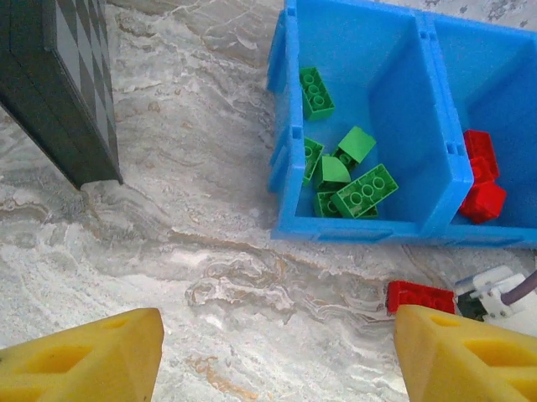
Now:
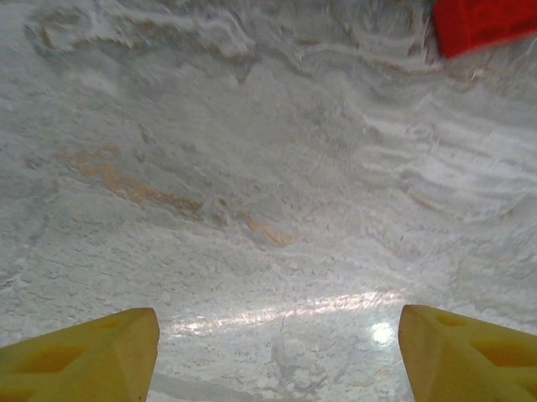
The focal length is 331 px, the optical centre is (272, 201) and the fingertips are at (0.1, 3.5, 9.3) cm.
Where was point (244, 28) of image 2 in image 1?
[289, 295]
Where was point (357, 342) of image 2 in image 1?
out of view
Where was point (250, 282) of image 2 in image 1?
out of view
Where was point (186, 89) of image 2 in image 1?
[257, 326]
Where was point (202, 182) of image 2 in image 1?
[259, 381]
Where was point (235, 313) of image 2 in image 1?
out of view
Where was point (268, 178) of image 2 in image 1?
[296, 381]
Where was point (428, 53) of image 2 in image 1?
[387, 310]
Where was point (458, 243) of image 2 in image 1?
out of view
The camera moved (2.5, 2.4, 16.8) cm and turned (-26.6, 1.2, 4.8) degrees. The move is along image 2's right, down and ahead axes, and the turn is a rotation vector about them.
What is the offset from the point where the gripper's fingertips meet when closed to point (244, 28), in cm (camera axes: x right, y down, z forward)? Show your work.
Same point in image 1: (289, 295)
Lens distortion: small
Without the rotation = (289, 295) rotated by (26.6, -1.2, -4.8) degrees = (283, 137)
Disparity in y = 137 - 28 = 109 px
Pixels from centre = 137 - 201 = -64 px
Depth = (focal length * move down - pixels from centre * move ahead) / disparity = (331 * 2.4 - (-64) * 16.8) / 109 = (794.4 - (-1075.2)) / 109 = 1869.6 / 109 = 17.2 cm
Right of the camera = (x - centre x) * depth / focal length = (244 - 272) * 17.2 / 331 = -1.5 cm
Down from the camera = (y - centre y) * depth / focal length = (28 - 201) * 17.2 / 331 = -9.0 cm
From the fingertips = (right, down, depth) - fingertips = (-1.5, -9.0, 17.2) - (0.1, 3.5, 9.3) = (-1.6, -12.5, 7.9) cm
Would closing now pinch that exact spot? no
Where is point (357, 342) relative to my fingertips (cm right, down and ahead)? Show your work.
Same point in image 1: out of view, so can't triangulate
Estimated depth: about 19.5 cm
Right of the camera = (x - centre x) * depth / focal length = (357 - 272) * 19.5 / 331 = 5.0 cm
Down from the camera = (y - centre y) * depth / focal length = (342 - 201) * 19.5 / 331 = 8.3 cm
From the fingertips = (right, down, depth) - fingertips = (5.0, 8.3, 19.5) - (0.1, 3.5, 9.3) = (4.9, 4.8, 10.2) cm
Would closing now pinch that exact spot? no
